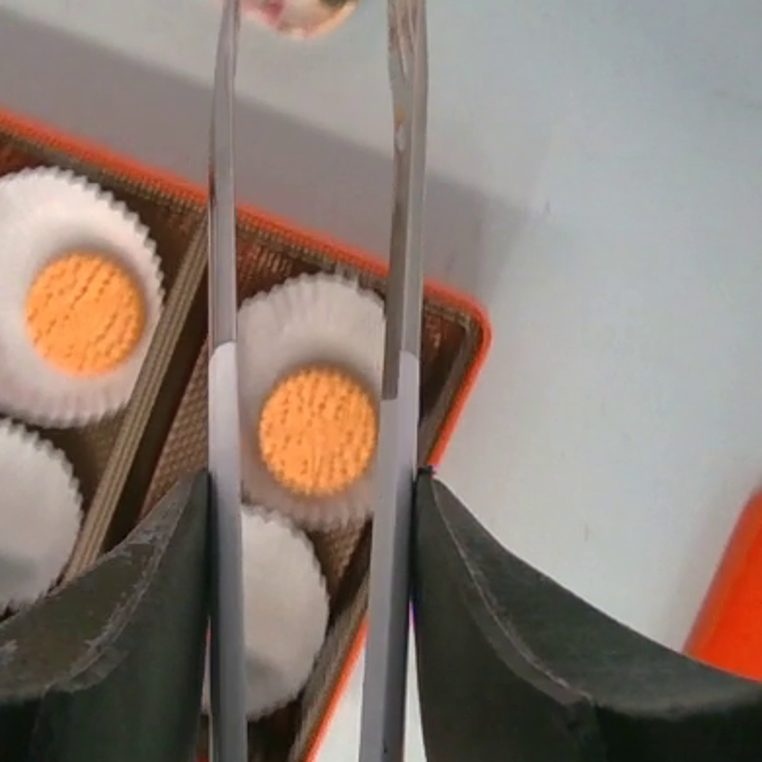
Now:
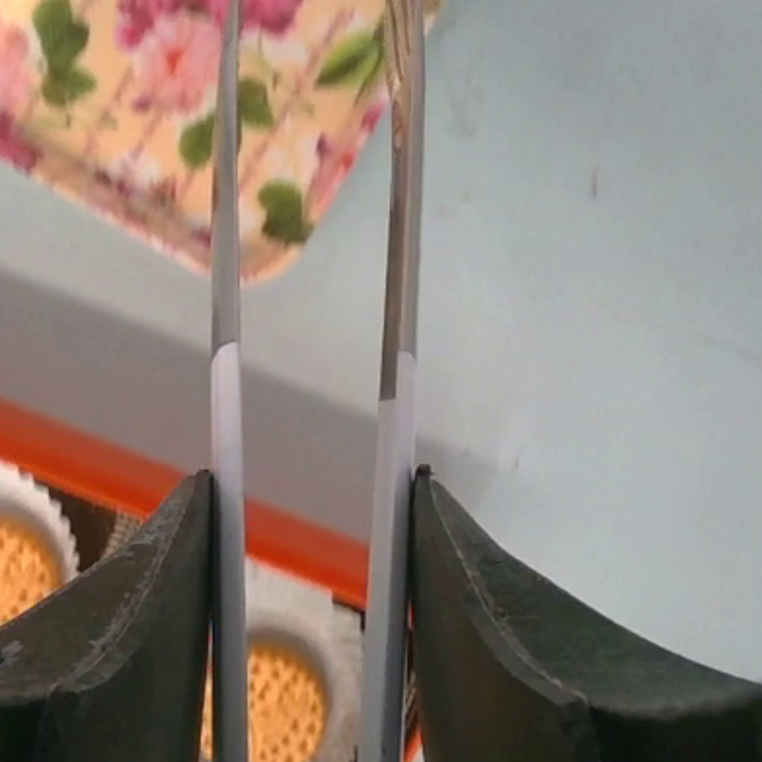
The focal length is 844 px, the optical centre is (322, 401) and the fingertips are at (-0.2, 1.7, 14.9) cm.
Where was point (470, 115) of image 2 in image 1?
out of view
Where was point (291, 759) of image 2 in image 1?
[344, 469]
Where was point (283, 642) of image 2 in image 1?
[339, 362]
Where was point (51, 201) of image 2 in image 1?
out of view
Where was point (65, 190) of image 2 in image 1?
out of view
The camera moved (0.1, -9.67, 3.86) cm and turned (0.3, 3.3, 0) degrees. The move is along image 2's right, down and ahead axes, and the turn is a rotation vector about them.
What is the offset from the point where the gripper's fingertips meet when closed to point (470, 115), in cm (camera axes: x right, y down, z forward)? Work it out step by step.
Match in image 1: out of view, so can't triangulate
Estimated depth ≈ 28.8 cm
Right of the camera = (x - centre x) * depth / focal length = (470 - 322) * 28.8 / 844 = 5.1 cm
Down from the camera = (y - centre y) * depth / focal length = (115 - 401) * 28.8 / 844 = -9.8 cm
Offset = (right, down, depth) - fingertips = (5.1, -9.8, 28.8) - (-0.2, 1.7, 14.9) = (5.3, -11.5, 13.9) cm
Between the fingers? no
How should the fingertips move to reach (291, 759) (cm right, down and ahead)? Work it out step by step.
Match in image 1: (344, 469)
Lens distortion: small
With the camera's turn undone = (344, 469) rotated by (-0.3, -3.3, 0) degrees = (295, 473)
Shift in y = 473 - 759 = -286 px
Pixels from centre = 473 - 401 = 72 px
Depth = (focal length * move down - pixels from centre * move ahead) / shift = (844 * (-9.67) - 72 * 3.86) / (-286) = (-8161.48 - 277.92) / (-286) = -8439.4 / (-286) = 29.5 cm
Right of the camera = (x - centre x) * depth / focal length = (291 - 322) * 29.5 / 844 = -1.1 cm
Down from the camera = (y - centre y) * depth / focal length = (759 - 401) * 29.5 / 844 = 12.5 cm
Offset = (right, down, depth) - fingertips = (-1.1, 12.5, 29.5) - (-0.2, 1.7, 14.9) = (-0.9, 10.8, 14.6) cm
Between the fingers? no
